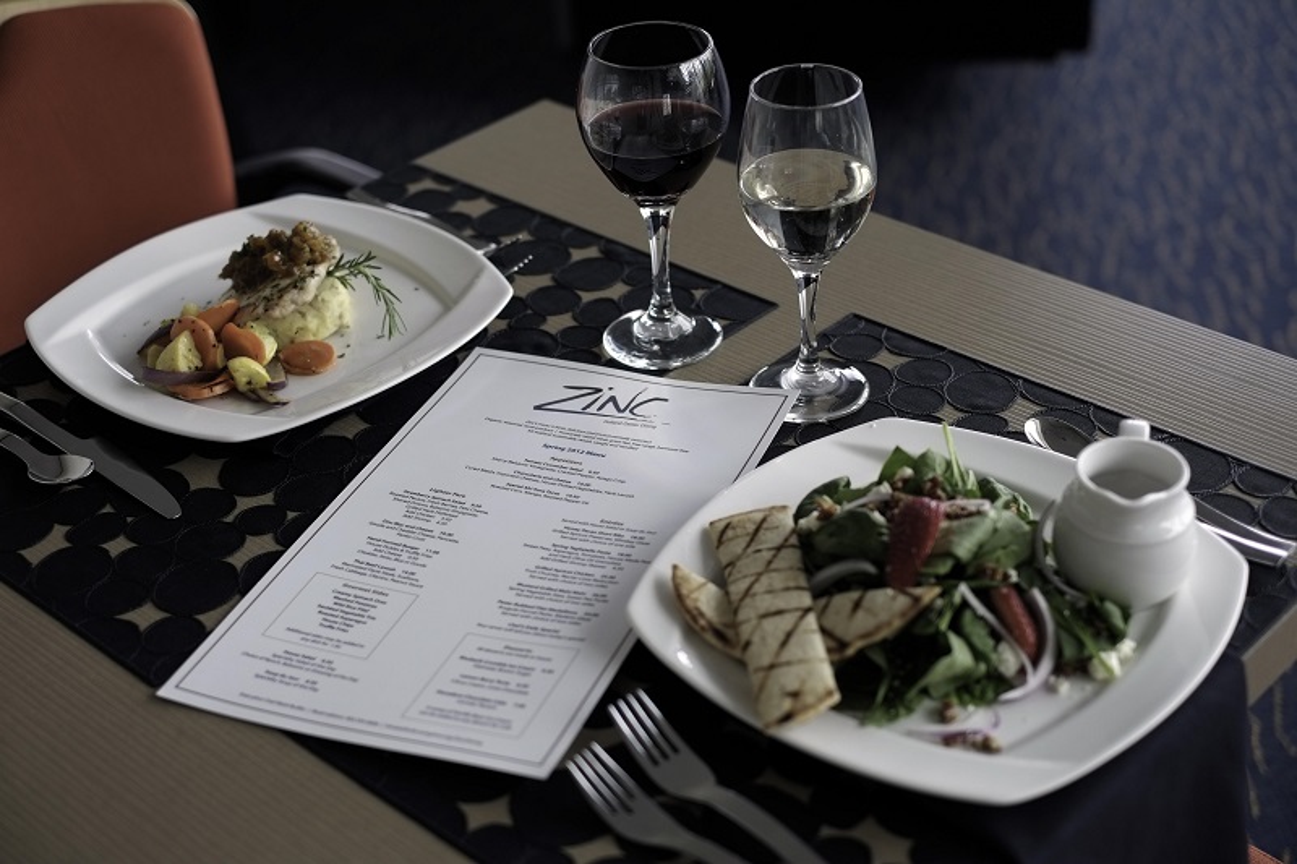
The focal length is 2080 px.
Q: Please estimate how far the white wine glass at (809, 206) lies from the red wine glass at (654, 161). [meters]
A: 0.113 m
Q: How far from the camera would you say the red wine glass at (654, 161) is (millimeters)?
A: 1163 mm
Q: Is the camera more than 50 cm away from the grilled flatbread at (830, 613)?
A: yes
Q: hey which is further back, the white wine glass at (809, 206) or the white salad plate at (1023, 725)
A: the white wine glass
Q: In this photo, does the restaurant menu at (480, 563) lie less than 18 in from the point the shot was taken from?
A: no
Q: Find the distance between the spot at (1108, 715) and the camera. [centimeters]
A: 90.5 cm
